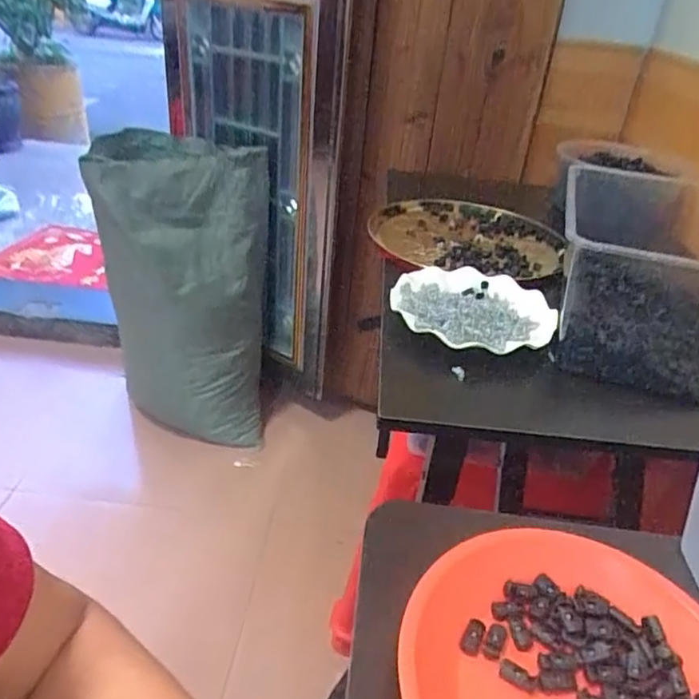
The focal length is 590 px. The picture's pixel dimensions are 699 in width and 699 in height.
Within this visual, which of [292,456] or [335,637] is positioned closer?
[335,637]

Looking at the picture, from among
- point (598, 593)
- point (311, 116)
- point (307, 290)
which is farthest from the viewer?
point (307, 290)

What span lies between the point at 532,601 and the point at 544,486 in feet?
1.04

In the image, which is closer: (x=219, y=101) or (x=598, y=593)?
(x=598, y=593)

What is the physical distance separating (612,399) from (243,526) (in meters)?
0.99

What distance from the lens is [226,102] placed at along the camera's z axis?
1368 millimetres

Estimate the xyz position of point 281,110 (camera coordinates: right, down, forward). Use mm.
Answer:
(-145, -511, 1277)

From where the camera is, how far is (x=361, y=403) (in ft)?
5.54

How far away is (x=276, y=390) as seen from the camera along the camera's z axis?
1.75 meters

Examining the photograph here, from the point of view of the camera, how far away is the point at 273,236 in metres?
1.50

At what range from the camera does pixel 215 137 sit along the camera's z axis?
1461 millimetres

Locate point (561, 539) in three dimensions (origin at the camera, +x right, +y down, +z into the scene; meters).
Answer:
(0.142, 0.127, 0.395)

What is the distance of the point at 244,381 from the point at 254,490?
277 mm

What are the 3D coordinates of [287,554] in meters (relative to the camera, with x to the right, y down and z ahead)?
(-0.136, 0.454, 1.311)

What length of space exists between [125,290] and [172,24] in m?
0.65

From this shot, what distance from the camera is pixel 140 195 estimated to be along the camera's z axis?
1.22 metres

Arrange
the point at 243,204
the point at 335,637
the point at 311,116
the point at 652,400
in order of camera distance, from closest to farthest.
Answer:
the point at 652,400, the point at 335,637, the point at 311,116, the point at 243,204

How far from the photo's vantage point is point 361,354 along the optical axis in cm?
164.4

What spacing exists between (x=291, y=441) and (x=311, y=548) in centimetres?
36.6

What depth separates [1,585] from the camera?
29.2 cm

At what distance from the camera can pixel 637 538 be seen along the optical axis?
0.45m

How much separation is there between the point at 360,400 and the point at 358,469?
256 millimetres

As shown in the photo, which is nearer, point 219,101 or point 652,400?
point 652,400
